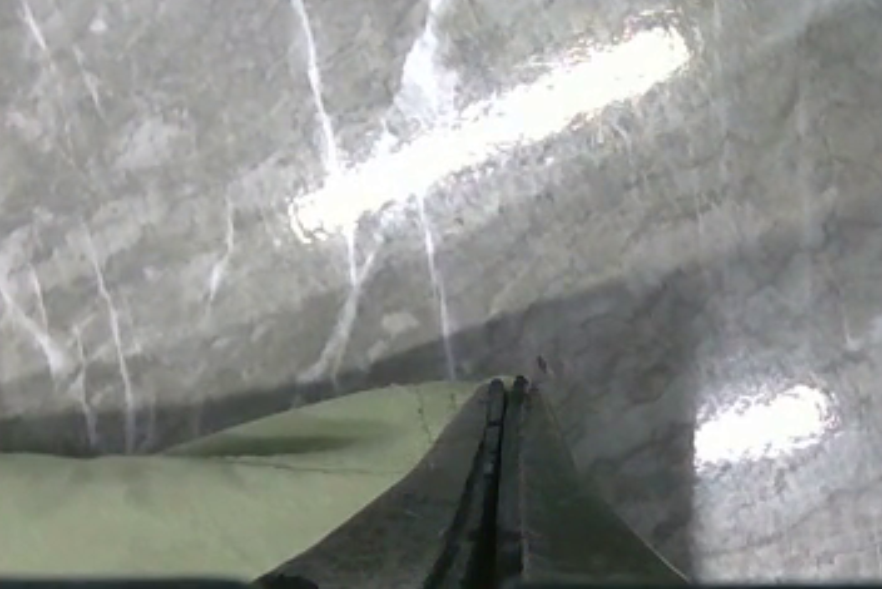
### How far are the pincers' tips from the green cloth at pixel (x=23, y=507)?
0.185 m in a straight line.

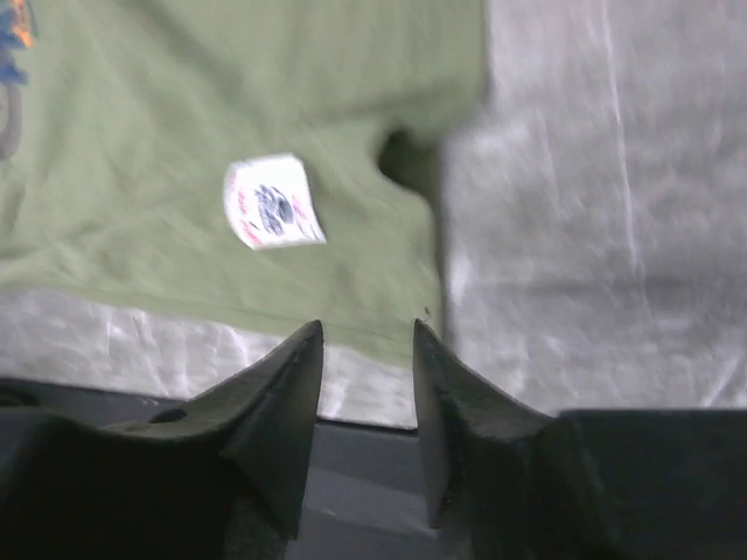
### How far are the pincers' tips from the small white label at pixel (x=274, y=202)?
0.092 m in a straight line.

